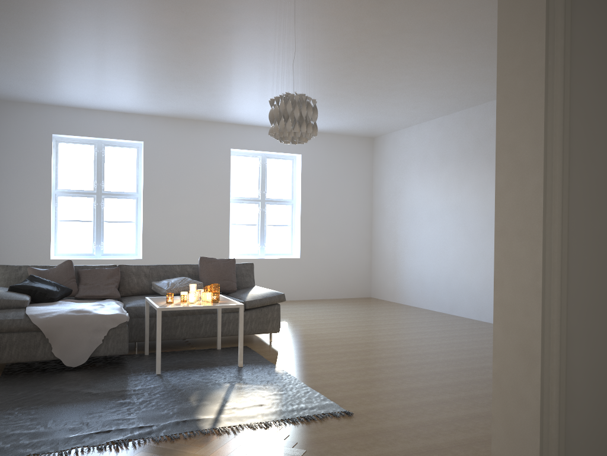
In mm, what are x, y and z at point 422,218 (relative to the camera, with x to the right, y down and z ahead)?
(1794, -263, 7896)

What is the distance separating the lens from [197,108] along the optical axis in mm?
7251

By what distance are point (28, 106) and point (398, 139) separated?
5.44 metres

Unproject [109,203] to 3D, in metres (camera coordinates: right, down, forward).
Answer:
(-2.85, -0.47, 7.72)

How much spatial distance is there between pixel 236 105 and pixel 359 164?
286 centimetres

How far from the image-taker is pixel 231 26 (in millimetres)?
4366

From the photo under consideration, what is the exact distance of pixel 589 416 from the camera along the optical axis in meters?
1.21

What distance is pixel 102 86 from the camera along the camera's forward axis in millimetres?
6203

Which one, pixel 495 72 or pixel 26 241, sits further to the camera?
pixel 26 241

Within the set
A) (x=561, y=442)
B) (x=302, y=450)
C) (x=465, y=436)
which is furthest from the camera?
(x=465, y=436)

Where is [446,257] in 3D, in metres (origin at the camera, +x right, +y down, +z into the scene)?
(2.01, 0.30, 7.40)

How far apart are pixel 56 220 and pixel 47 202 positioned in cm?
35

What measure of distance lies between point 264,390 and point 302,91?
3893mm

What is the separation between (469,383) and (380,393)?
2.42 ft

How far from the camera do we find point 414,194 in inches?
319

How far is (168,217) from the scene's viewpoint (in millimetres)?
7818

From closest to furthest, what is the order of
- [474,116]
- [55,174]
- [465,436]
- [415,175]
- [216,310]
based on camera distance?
[465,436] < [216,310] < [474,116] < [55,174] < [415,175]

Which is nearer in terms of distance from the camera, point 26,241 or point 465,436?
point 465,436

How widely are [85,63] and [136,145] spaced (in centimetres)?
251

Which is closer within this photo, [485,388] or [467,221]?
[485,388]

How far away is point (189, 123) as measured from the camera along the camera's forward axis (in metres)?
7.94

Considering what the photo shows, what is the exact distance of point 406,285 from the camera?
8251mm

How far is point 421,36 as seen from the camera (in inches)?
178
